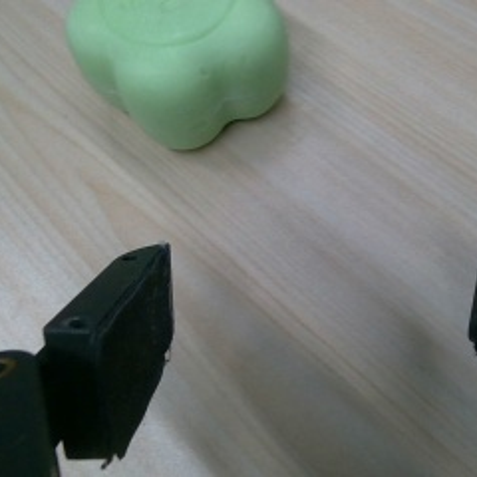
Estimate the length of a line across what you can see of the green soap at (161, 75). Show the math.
Real size ≈ 6.0 cm
Opposite edges: (84, 75), (287, 75)
Size in pixels = 287 - 84 = 203 px
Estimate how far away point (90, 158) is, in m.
0.15
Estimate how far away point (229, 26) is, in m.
0.12
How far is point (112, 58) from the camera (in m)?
0.12
